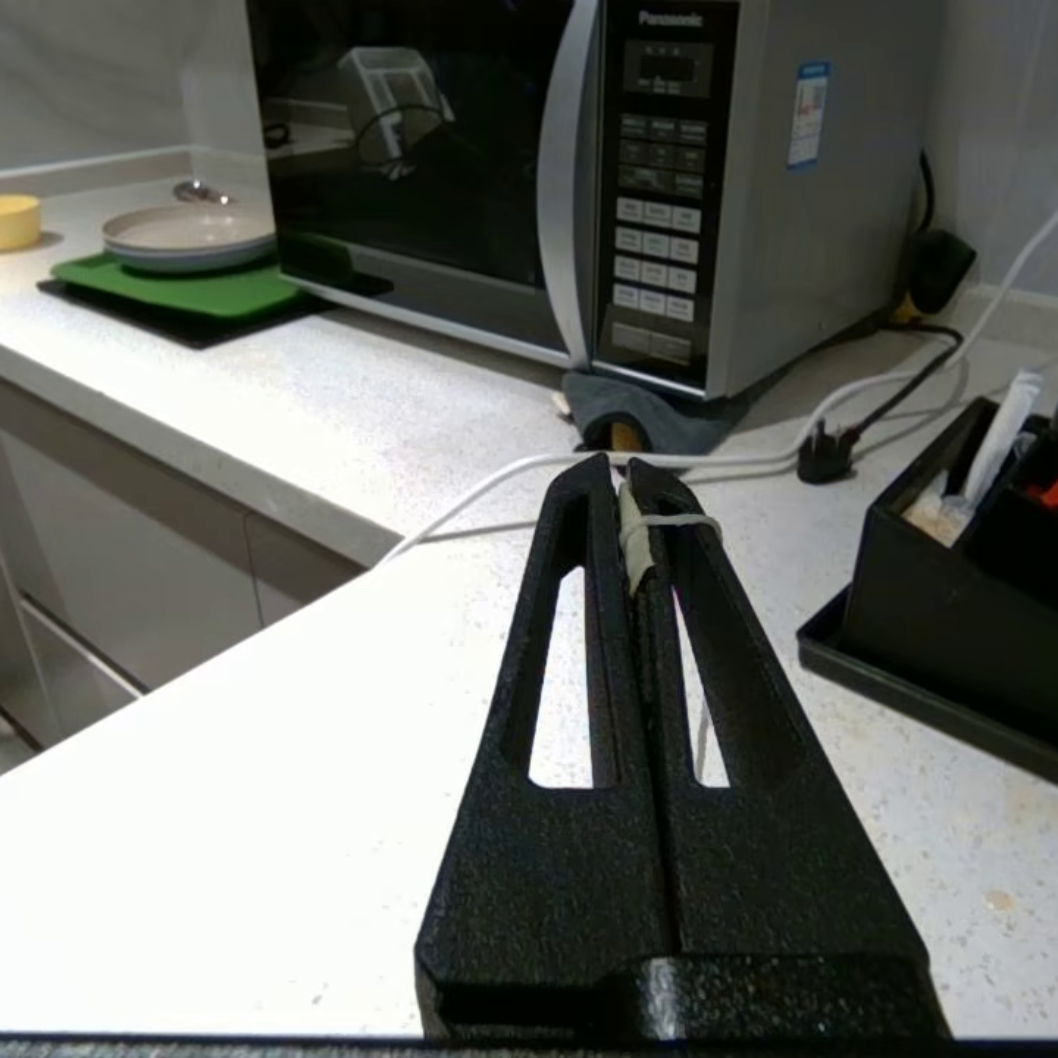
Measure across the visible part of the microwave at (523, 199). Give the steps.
True size ~ 55.9 cm
Edges: (272, 199), (913, 199)
Size in pixels = 913 - 272 = 641 px
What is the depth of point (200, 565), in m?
0.827
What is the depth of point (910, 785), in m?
0.402
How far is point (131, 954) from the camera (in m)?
0.333
